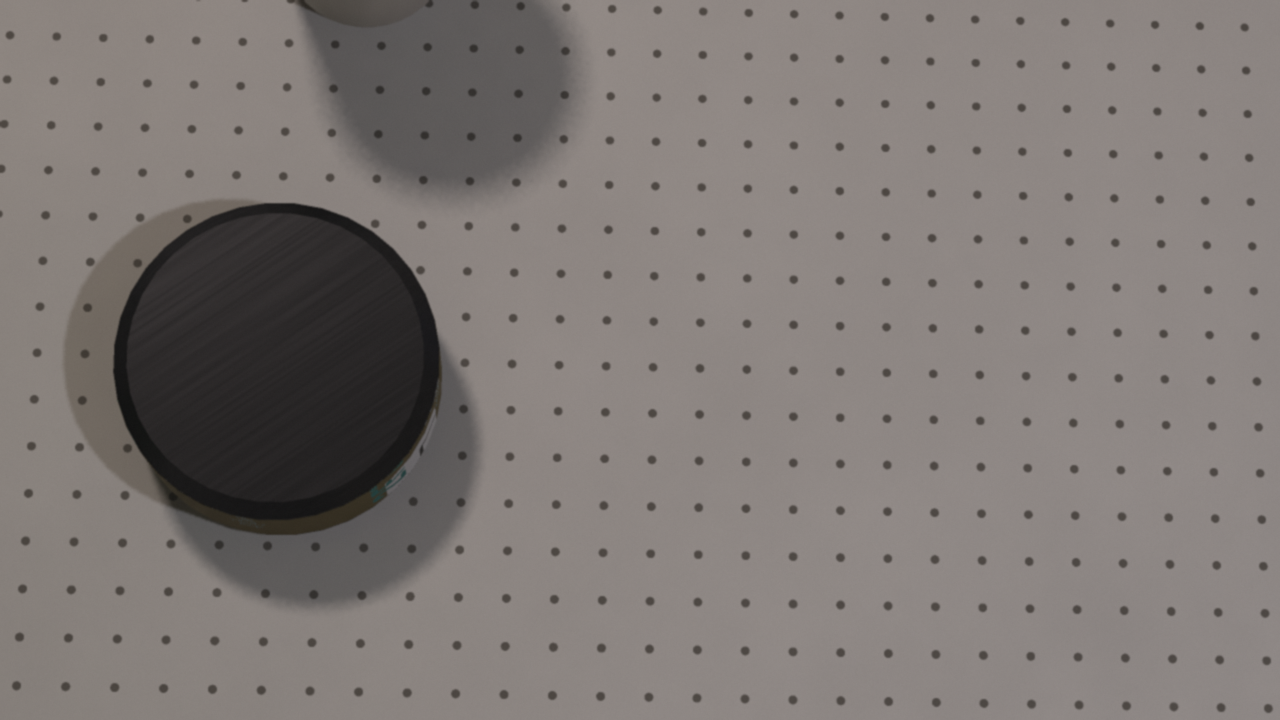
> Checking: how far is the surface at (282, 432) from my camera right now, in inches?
27.9 inches
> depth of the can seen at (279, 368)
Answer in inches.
28.0 inches
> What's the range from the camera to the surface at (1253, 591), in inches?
29.4 inches
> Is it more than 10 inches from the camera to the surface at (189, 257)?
yes
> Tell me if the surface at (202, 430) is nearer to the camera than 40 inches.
yes
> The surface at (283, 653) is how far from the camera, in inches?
28.8 inches
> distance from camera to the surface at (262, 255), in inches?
28.3 inches
